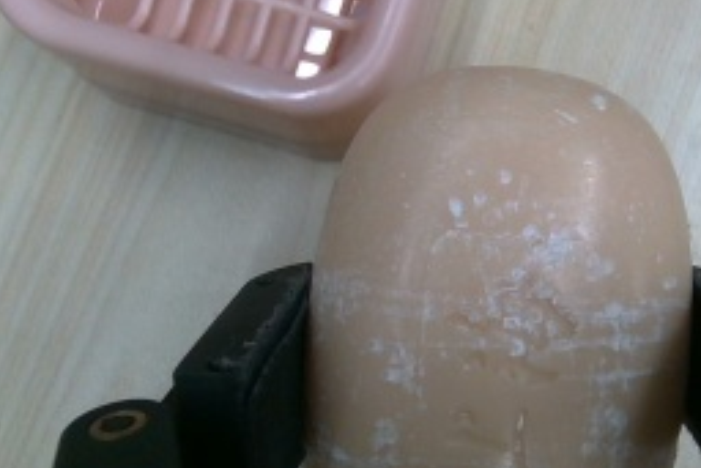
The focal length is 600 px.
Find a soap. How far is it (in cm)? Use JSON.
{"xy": [499, 299], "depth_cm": 7.2}
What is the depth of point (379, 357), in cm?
7.5
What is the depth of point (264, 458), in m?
0.071
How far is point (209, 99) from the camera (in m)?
0.119
